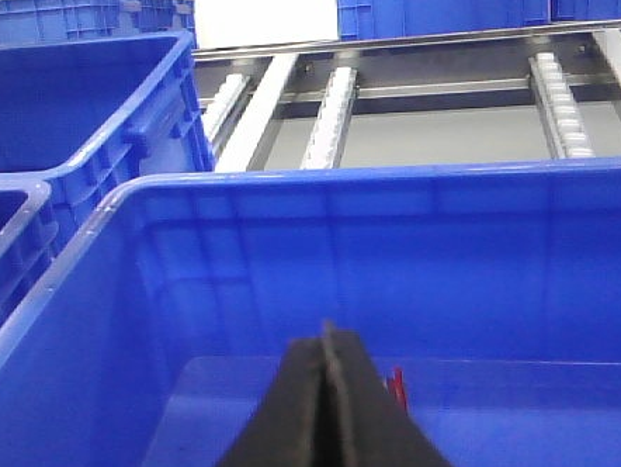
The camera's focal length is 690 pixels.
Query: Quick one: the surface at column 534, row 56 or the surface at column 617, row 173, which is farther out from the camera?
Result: the surface at column 534, row 56
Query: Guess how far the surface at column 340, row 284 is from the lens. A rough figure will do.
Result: 19 inches
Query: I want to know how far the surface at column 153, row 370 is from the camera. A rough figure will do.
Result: 20 inches
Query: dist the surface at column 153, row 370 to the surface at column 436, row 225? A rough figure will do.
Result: 9 inches
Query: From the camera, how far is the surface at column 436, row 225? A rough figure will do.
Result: 18 inches
